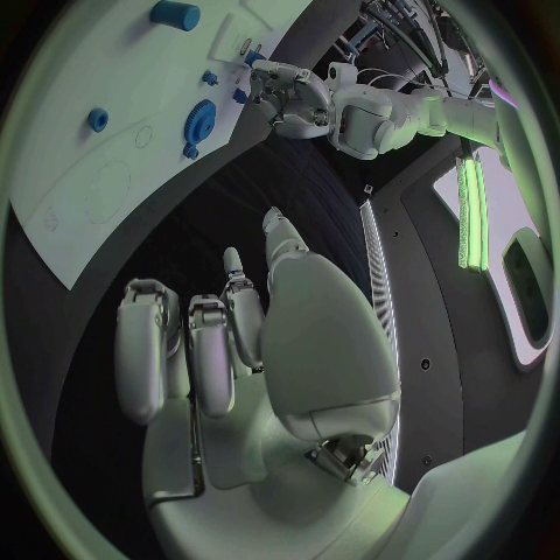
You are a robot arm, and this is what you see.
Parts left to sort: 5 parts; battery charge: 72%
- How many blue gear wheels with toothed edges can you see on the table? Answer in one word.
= One
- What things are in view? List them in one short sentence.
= I can see two robot hands, a white table, several blue parts including a gear, some cables and a strip of light.
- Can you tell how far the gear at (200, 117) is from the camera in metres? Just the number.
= 0.16
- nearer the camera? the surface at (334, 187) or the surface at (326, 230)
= surface at (326, 230)
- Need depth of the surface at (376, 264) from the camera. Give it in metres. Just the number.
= 1.69
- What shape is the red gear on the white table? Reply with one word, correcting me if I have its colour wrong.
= Blue
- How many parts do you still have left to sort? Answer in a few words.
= 5 parts left
